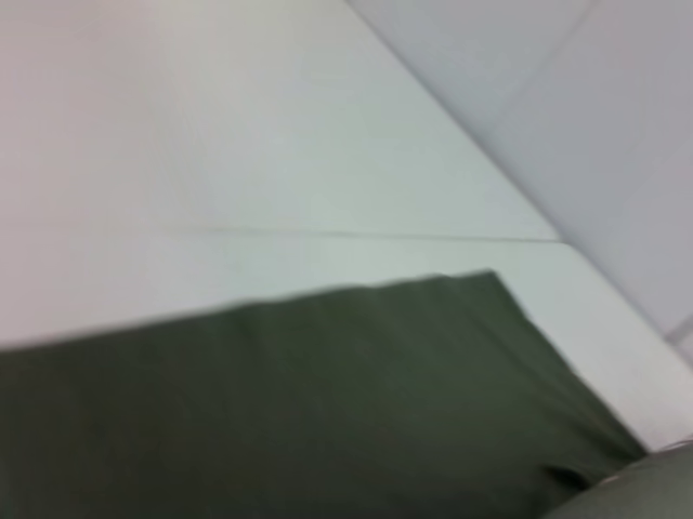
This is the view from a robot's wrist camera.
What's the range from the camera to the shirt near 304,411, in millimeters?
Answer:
382 millimeters
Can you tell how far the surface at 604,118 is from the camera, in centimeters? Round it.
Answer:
90 centimeters
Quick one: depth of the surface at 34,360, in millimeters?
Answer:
307 millimeters
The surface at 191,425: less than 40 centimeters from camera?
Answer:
yes
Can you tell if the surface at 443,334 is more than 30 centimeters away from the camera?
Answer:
yes
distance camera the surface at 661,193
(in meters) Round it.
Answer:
0.86 meters
